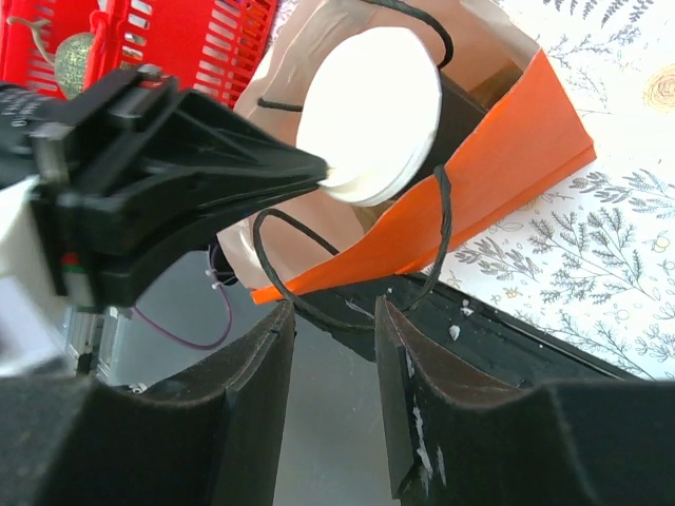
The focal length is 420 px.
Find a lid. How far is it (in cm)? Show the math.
Pixel: (371, 111)
Opposite edges: (349, 202), (392, 28)
Span in pixels = √((392 - 349)² + (202 - 28)²) = 179 px
Physical span ≈ 8.5 cm
Depth = focal length × physical span / span in pixels = 420 × 8.5 / 179 = 19.9 cm
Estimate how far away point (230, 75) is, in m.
0.579
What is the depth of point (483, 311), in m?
0.441
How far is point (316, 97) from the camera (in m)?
0.226
